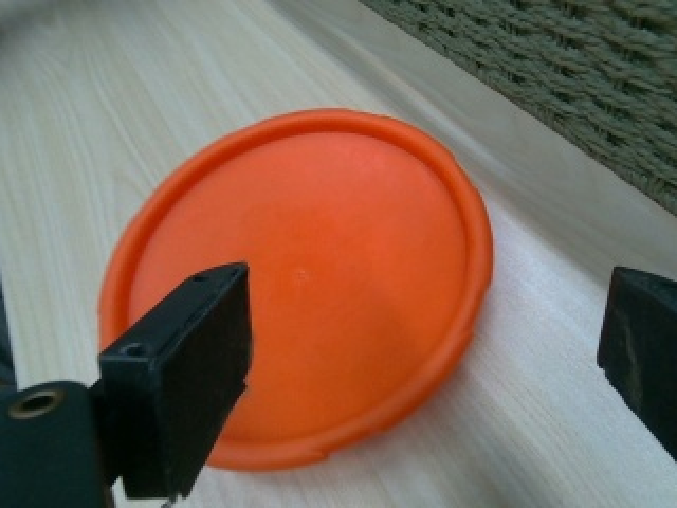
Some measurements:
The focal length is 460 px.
1. Depth reading at the spot at pixel x=445, y=96? Roughly is fine. Reply in plain English.
I'd say 23 cm.
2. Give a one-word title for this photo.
Gripper
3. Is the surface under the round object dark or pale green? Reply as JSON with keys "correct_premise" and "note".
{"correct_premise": false, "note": "The surface is neither; it is a light, whitish wood-grain colour."}
4. Guess how far the spot at pixel x=559, y=458 is from the lens. Roughly is fine. Reply in plain English.
13 cm, roughly.
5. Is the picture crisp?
No, it looks a little soft and grainy.
6. depth check: the spot at pixel x=525, y=477 beyond the disc seen at x=303, y=278? True or false?
False.
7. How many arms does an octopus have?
Eight arms
